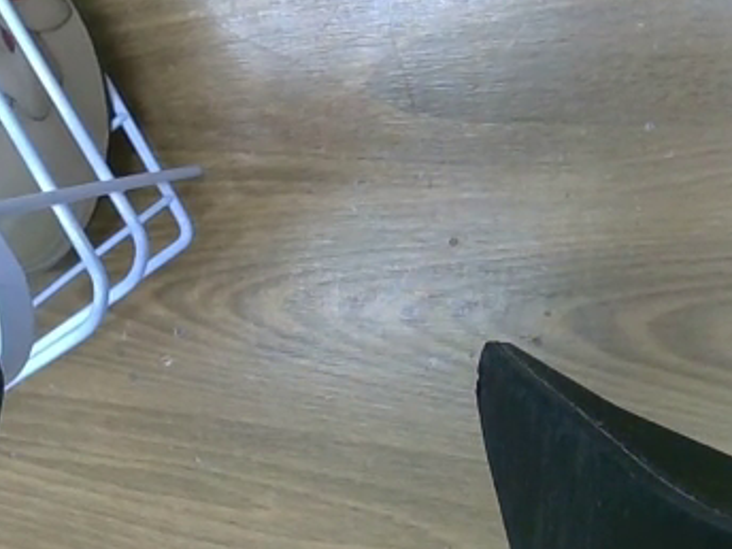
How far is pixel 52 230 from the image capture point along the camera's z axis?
0.243 meters

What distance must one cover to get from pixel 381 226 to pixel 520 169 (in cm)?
4.4

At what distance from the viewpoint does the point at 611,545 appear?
9.6 centimetres

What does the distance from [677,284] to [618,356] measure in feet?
0.083

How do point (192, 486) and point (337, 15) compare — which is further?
point (192, 486)

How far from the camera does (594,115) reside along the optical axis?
0.218 metres

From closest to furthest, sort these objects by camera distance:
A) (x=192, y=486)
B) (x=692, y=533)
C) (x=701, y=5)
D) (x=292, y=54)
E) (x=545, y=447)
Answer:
(x=692, y=533)
(x=545, y=447)
(x=701, y=5)
(x=292, y=54)
(x=192, y=486)

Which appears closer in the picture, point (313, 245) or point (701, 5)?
point (701, 5)

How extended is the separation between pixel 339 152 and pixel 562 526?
6.16 inches

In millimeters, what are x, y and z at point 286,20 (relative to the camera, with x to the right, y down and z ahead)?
(-24, -75, 243)

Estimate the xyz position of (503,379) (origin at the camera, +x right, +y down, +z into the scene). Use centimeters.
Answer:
(2.1, 1.7, 13.6)

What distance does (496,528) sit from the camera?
0.260 metres

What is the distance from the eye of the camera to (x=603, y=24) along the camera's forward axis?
0.695 ft

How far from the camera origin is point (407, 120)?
0.778ft

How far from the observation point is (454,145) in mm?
234

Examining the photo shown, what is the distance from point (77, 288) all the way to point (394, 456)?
0.130 m

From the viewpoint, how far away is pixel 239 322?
0.277 m

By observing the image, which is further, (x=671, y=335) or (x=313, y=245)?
(x=313, y=245)

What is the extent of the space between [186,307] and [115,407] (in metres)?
0.057

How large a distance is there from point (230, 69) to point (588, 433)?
18.5cm

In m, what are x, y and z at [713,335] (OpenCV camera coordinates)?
(0.087, 0.015, 0.222)

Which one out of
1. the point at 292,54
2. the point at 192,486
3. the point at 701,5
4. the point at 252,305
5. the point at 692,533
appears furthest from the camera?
the point at 192,486

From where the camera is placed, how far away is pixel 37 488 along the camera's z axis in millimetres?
339
